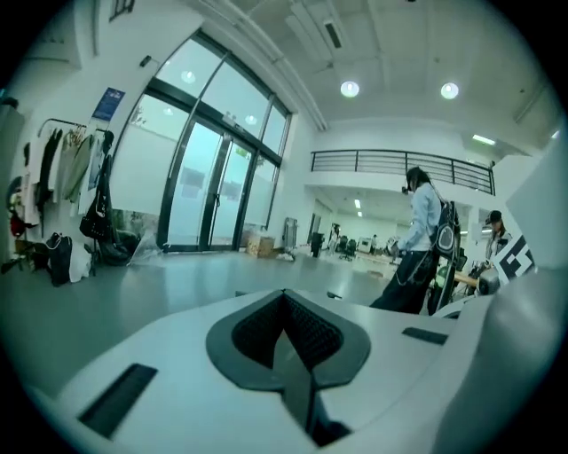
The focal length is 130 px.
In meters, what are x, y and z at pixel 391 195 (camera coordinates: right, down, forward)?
(3.273, -0.901, 3.345)

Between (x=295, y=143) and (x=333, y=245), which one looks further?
(x=333, y=245)

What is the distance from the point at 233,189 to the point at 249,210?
67.1 centimetres

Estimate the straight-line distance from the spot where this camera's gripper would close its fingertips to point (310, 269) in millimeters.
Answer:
3003

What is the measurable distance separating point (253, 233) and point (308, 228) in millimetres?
2881

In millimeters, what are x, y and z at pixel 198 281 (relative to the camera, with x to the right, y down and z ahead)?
(-1035, 692, 1434)

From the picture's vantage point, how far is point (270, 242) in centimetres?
331.0

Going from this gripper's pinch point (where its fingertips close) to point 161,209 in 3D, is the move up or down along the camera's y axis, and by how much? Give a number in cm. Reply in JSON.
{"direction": "up", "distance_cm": 30.2}

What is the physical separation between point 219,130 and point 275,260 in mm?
2966

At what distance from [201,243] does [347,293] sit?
2.754m

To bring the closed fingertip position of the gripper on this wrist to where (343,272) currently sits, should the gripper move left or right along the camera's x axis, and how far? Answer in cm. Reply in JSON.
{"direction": "right", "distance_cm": 150.4}

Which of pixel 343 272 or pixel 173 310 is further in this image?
pixel 343 272

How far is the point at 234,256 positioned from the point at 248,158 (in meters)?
2.190

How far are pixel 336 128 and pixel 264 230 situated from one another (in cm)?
437.2

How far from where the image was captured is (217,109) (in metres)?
1.972

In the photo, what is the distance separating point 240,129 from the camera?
2.383m

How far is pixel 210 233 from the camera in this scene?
2.500 m

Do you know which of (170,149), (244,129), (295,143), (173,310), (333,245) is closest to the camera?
(173,310)

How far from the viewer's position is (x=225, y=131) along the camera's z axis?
7.314ft

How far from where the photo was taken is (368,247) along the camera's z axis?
12.759 ft

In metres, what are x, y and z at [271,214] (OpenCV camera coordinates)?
(-0.321, -0.321, 3.766)

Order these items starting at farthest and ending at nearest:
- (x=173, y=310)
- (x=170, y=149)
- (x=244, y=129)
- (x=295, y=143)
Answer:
(x=295, y=143)
(x=244, y=129)
(x=170, y=149)
(x=173, y=310)

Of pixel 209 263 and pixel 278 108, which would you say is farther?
pixel 278 108

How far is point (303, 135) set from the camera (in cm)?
382.8

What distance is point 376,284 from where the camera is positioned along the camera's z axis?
250.5 centimetres

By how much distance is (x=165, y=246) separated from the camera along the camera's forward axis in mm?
1780

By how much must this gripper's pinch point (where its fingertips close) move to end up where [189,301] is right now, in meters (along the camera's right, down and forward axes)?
(-0.912, 0.684, 0.947)
